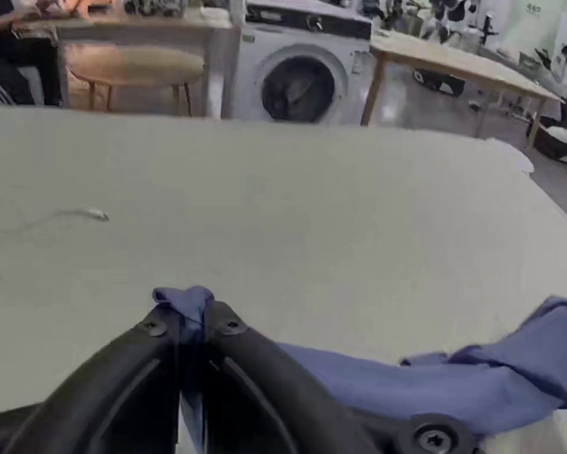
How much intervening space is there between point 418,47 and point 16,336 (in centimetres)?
206.8

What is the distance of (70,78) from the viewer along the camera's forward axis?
133.2 centimetres

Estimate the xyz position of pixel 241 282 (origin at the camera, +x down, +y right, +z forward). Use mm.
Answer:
(82, -59, 490)

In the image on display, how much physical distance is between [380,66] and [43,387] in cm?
168.4

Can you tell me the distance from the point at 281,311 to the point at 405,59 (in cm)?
140.7

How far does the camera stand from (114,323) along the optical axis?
0.382 m

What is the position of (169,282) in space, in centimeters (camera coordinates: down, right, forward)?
(8.2, -15.6, 45.6)

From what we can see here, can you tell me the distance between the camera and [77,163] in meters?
0.580

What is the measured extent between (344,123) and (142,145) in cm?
111.5

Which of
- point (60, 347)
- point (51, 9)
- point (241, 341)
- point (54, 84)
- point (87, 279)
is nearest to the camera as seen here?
point (241, 341)

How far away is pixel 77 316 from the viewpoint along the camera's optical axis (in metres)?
0.368

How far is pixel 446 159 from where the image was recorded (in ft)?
3.187

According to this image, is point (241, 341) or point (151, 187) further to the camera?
point (151, 187)

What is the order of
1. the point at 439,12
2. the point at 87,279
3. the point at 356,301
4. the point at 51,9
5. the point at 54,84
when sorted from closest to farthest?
1. the point at 87,279
2. the point at 356,301
3. the point at 51,9
4. the point at 54,84
5. the point at 439,12

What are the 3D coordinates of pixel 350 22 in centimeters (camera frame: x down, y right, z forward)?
(-82.7, 33.2, 124.0)

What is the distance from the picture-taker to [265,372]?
0.269 feet

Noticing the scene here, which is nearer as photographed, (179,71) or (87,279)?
(87,279)

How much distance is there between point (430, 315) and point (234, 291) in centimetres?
31.9

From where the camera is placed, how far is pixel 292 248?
1.860ft

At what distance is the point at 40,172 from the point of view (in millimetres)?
526

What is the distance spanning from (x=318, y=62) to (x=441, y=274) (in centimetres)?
108.4

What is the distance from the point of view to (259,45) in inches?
47.80

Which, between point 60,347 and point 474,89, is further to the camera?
point 474,89
